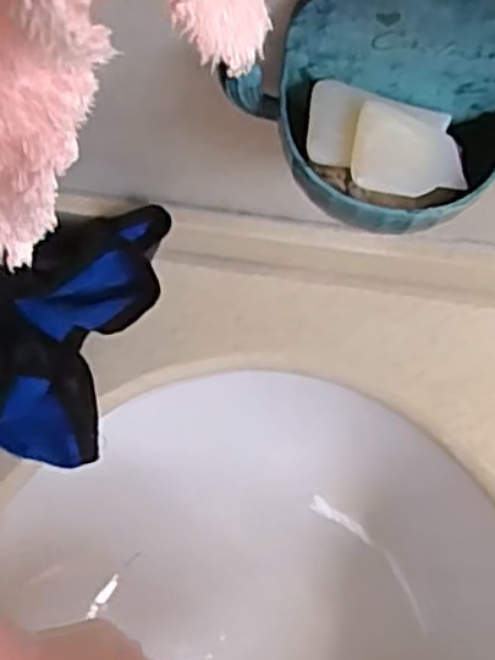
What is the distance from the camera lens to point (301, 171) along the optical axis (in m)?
0.329

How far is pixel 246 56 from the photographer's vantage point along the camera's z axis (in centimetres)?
15.0

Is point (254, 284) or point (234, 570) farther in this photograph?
point (234, 570)

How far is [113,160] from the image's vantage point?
44.7cm

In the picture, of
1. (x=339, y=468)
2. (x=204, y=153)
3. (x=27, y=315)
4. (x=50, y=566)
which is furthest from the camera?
(x=339, y=468)

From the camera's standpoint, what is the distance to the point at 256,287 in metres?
0.510

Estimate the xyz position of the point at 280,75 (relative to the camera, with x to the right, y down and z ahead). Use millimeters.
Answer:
(13, -100, 337)

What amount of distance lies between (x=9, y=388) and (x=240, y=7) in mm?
359

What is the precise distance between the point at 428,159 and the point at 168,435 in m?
0.322

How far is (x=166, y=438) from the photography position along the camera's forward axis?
0.592 metres

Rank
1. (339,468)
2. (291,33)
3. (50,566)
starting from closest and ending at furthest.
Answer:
1. (291,33)
2. (50,566)
3. (339,468)

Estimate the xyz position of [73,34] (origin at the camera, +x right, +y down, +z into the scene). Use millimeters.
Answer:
(-17, -29, 84)

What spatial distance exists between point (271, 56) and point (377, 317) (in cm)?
20.8

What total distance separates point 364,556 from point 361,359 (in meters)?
0.192

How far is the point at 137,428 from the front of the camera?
1.922 ft

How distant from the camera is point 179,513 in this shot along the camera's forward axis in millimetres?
590

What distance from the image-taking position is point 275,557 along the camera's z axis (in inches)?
23.80

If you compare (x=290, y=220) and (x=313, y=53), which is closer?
(x=313, y=53)

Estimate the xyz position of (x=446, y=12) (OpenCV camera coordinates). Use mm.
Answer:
(67, -106, 288)

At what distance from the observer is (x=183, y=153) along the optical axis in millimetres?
428

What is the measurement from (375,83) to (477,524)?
0.390 m

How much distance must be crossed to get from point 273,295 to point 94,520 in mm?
194
